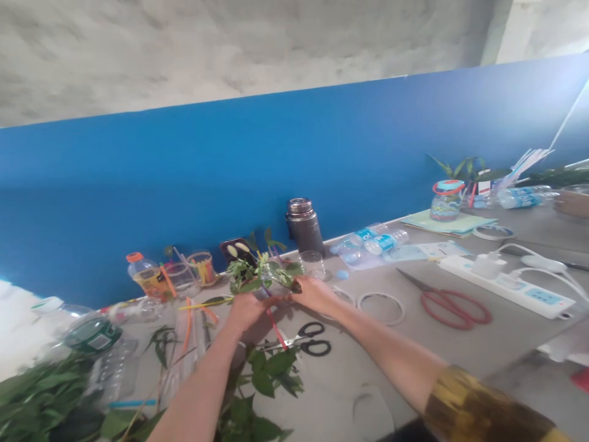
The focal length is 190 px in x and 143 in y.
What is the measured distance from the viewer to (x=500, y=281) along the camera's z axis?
0.423 m

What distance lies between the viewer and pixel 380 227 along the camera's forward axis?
2.225ft

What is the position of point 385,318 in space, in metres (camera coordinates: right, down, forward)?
(0.182, 0.261, 0.402)

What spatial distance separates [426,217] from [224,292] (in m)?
0.807

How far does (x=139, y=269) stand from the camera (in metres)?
0.480

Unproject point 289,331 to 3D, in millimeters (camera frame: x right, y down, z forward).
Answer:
(-11, 303, 402)

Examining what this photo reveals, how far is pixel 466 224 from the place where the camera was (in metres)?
0.681

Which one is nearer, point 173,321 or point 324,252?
point 173,321

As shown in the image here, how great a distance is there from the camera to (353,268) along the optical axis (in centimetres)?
56.5

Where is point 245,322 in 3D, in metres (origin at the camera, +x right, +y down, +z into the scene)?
(-0.094, 0.253, 0.362)

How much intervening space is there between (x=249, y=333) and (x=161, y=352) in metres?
0.188

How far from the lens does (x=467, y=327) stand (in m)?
0.377

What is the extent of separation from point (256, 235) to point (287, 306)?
0.856 ft

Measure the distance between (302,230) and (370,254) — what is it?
24.3 cm

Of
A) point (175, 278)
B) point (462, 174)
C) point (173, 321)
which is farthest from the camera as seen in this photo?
point (462, 174)

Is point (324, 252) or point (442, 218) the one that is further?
point (442, 218)

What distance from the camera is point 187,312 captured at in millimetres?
488

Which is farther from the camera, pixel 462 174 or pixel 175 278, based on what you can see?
pixel 462 174

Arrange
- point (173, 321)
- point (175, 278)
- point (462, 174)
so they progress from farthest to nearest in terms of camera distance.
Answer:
1. point (462, 174)
2. point (175, 278)
3. point (173, 321)

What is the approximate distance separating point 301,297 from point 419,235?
0.483 m

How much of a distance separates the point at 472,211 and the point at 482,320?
597 mm

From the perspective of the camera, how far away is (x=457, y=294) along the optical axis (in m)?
0.441

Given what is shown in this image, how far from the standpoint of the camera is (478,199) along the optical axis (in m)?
0.815
